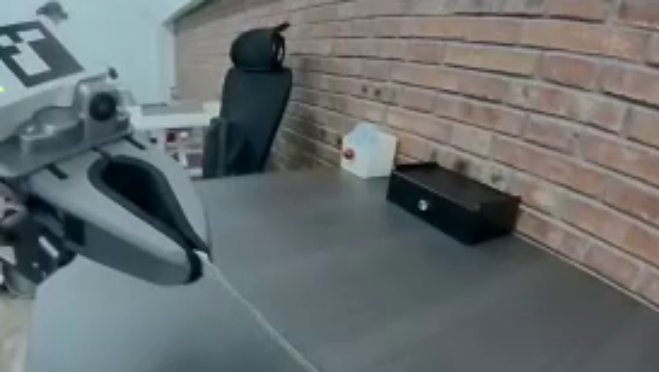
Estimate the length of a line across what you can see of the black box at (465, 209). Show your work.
True span ≈ 26.7 cm
Edge pixels: (390, 178), (510, 229)
Span in the image = √((510 − 390)² + (229 − 178)²) = 130 px
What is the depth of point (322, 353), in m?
0.378
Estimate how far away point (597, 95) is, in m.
0.527
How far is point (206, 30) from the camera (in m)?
2.399
